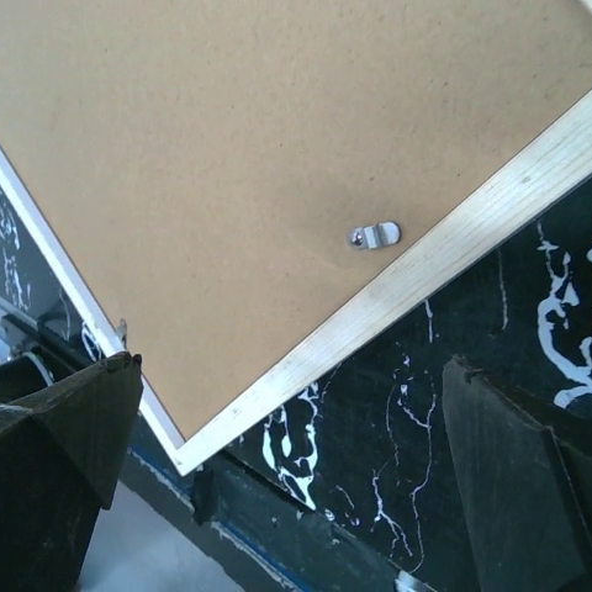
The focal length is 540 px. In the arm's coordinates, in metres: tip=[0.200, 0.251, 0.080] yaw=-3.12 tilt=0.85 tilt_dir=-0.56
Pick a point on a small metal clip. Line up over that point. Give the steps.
Small metal clip: pixel (370, 237)
Spot straight below the gripper: (404, 299)
Gap right in the image: about -0.014 m
Gap up in the image: about 0.020 m
Image right, in the arm's axes = (cos(yaw), sin(yaw)) = (cos(-3.12), sin(-3.12)) = (-1.000, -0.022)
Image up, in the arm's axes = (-sin(yaw), cos(yaw)) = (0.022, -1.000)
Move = gap right * image right + gap up * image up = -0.014 * (-1.000, -0.022) + 0.020 * (0.022, -1.000) = (0.014, -0.020) m
Goal = tip + move = (0.200, 0.251) + (0.014, -0.020) = (0.214, 0.231) m
Distance to move = sqrt(0.014^2 + (-0.020)^2) = 0.024 m
Lined up to begin with (within 0.02 m)? 0.024 >= 0.02, so no
